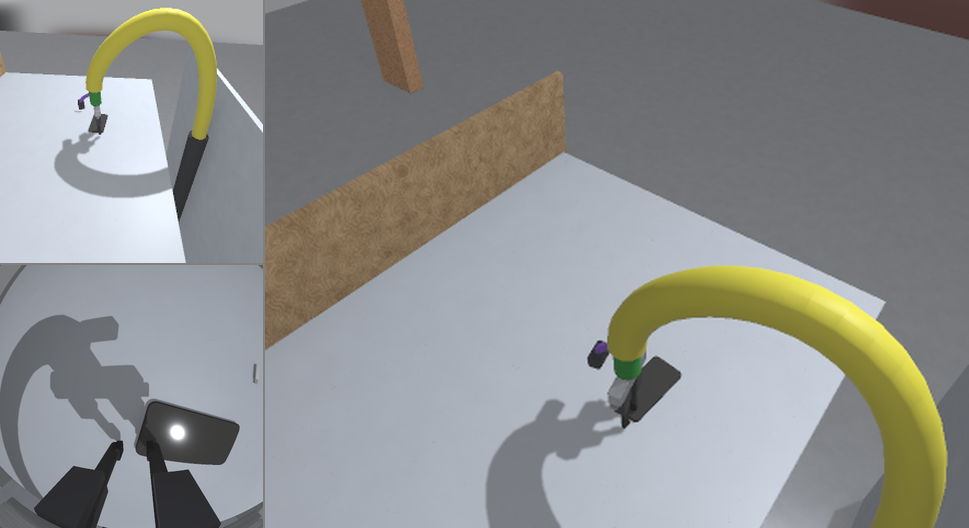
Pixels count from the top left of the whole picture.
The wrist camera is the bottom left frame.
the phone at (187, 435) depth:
13 cm
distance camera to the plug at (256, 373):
12 cm
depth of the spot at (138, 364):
14 cm
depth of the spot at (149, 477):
15 cm
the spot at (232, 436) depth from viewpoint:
13 cm
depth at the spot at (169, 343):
13 cm
